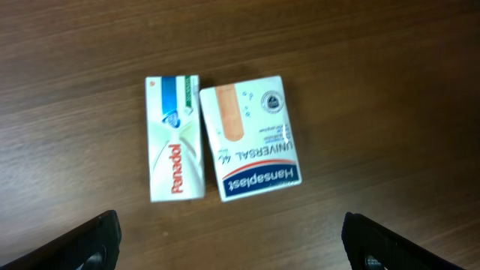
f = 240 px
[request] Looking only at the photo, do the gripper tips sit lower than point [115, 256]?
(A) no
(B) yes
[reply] A
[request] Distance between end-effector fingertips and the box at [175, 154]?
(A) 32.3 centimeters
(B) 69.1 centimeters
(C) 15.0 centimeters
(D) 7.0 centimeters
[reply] C
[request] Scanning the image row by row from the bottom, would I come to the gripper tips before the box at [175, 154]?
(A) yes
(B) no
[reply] A
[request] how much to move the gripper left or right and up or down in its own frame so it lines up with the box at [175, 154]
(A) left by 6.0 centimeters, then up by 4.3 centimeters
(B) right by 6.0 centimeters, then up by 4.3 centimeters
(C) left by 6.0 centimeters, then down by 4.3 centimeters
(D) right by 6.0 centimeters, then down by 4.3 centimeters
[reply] C
